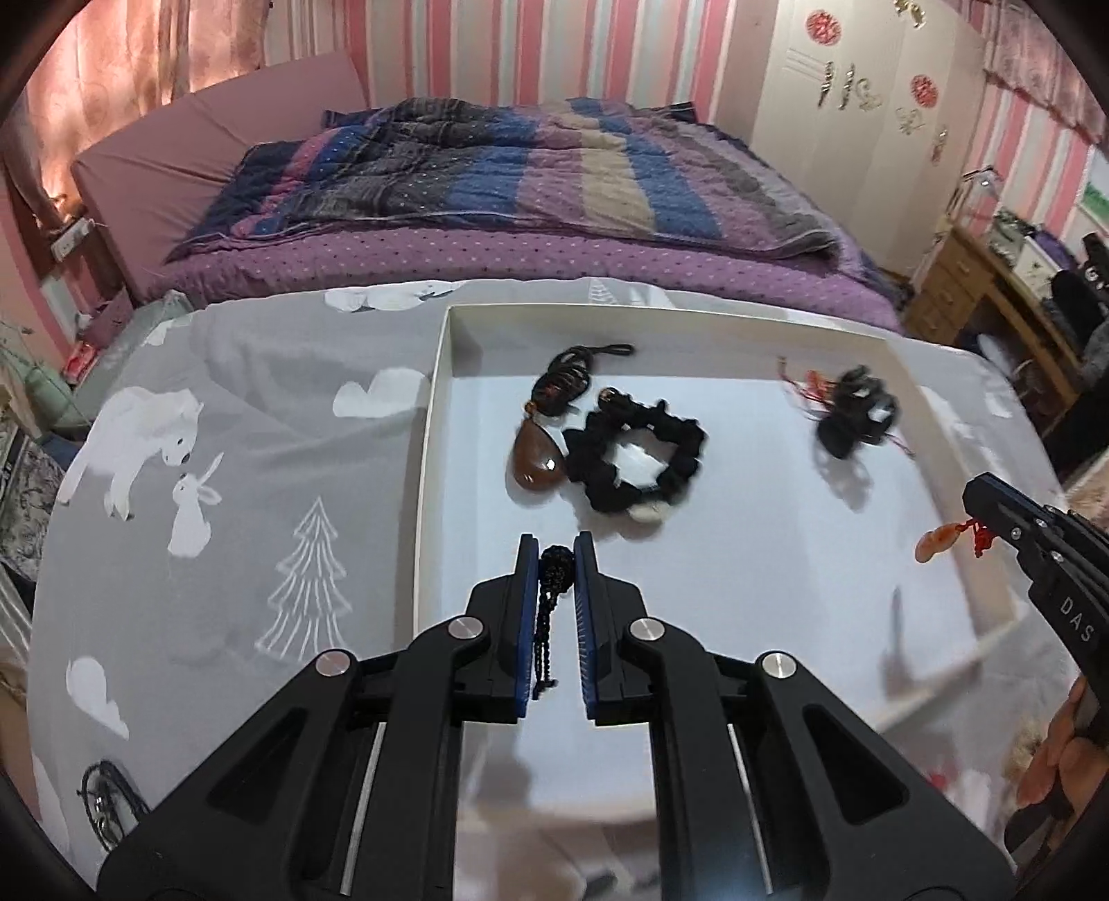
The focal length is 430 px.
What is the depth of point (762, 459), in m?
0.22
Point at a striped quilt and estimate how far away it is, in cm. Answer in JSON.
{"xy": [587, 167], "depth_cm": 105.8}
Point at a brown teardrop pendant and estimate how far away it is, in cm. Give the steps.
Position in the image: (537, 458)
Opposite edges: (515, 441), (557, 483)
Size in pixels = √((557 - 515)² + (483 - 441)²) = 59 px
Actual size ≈ 2.8 cm
Depth = focal length · actual size / size in pixels = 430 · 2.8 / 59 = 20.4 cm
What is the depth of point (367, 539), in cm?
17.6
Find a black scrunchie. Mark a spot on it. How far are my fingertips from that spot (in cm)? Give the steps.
Where the fingertips would meet: at (553, 554), depth ≈ 13.1 cm
Black scrunchie: at (617, 414), depth ≈ 20.5 cm
Forward = object depth - fingertip depth = 20.5 - 13.1 = 7.4 cm
Right of the fingertips ≈ 3.1 cm
Down from the fingertips ≈ -4.8 cm
Distance = √(forward² + right² + down²) = √(7.4² + 3.1² + (-4.8)²) = 9.3 cm
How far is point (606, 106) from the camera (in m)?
1.81
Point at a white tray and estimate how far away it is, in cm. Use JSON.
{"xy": [787, 549], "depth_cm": 18.8}
